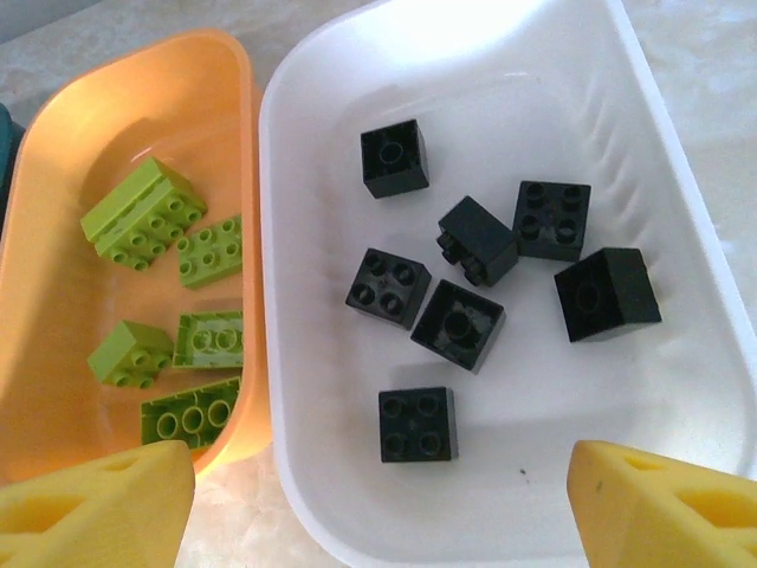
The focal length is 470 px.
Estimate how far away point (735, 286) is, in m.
0.142
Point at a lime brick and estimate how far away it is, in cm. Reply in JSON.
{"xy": [211, 251], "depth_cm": 27.5}
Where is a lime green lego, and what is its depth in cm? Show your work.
Pixel: (154, 206)
Edges: (101, 255), (184, 178)
Span in pixels = sqrt((184 - 101)^2 + (255 - 178)^2) = 113 px
Real span ≈ 6.8 cm
Depth = focal length * real span / span in pixels = 470 * 6.8 / 113 = 28.3 cm
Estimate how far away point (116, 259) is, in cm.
28.6
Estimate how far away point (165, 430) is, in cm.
24.4
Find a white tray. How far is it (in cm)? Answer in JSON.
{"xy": [535, 89], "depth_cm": 24.9}
